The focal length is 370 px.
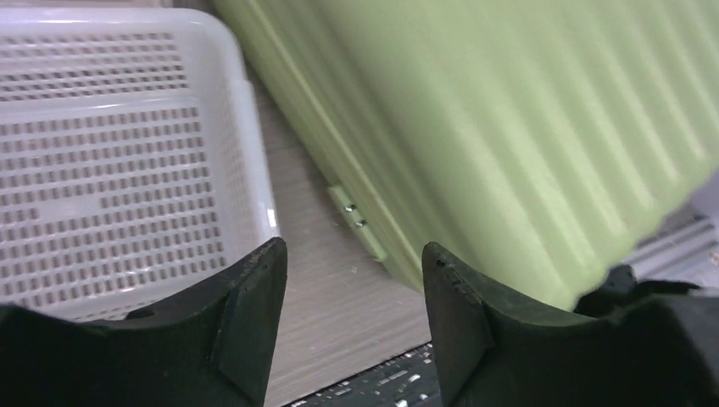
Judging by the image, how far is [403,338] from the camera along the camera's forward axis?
1.451 feet

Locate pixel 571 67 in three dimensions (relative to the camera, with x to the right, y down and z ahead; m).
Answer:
(0.128, -0.083, 0.218)

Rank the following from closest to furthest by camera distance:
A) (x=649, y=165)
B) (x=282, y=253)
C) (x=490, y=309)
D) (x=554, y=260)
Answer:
(x=490, y=309), (x=282, y=253), (x=554, y=260), (x=649, y=165)

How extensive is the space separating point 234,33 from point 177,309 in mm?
346

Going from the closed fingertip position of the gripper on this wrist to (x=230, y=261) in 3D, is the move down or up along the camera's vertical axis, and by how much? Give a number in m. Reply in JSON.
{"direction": "down", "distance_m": 0.041}

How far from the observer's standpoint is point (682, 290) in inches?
16.44

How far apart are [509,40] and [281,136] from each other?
26.8cm

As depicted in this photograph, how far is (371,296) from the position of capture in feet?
1.421

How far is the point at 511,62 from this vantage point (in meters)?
0.205

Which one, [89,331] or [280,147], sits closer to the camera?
[89,331]

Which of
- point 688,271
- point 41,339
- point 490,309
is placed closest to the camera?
point 41,339

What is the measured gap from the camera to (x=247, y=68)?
0.403 metres

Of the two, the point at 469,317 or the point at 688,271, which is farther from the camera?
the point at 688,271

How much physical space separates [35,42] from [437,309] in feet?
1.136

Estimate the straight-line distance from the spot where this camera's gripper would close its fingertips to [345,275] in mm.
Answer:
283

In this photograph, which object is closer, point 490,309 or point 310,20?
point 490,309

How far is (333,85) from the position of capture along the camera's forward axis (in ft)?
0.788

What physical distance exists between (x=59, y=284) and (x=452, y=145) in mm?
372

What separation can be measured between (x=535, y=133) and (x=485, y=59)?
50 millimetres

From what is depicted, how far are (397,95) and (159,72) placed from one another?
0.259 metres

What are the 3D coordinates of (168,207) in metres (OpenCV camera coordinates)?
(-0.194, 0.001, 0.370)

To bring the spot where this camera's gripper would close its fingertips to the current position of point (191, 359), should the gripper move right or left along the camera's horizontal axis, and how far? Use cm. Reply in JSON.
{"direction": "left", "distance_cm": 2.7}

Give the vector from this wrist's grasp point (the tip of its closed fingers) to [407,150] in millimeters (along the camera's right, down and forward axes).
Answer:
(30, -50, 63)

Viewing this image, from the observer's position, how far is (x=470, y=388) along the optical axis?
0.277ft

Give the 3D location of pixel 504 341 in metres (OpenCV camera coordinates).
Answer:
(0.026, 0.024, 0.065)

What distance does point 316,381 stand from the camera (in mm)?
408

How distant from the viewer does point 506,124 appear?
0.661 ft
